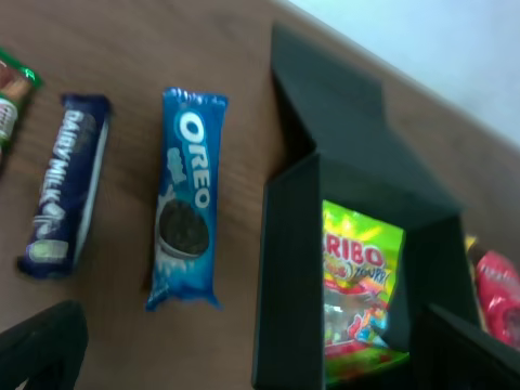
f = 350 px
From the point of view of a person staring straight into this camera, is the box at (354, 168) toward their right or left?
left
A vertical line starts at the photo's centre and slides sideways. To cross the box at (354, 168) before reaching a side edge, which way should it slide, right or left?
right
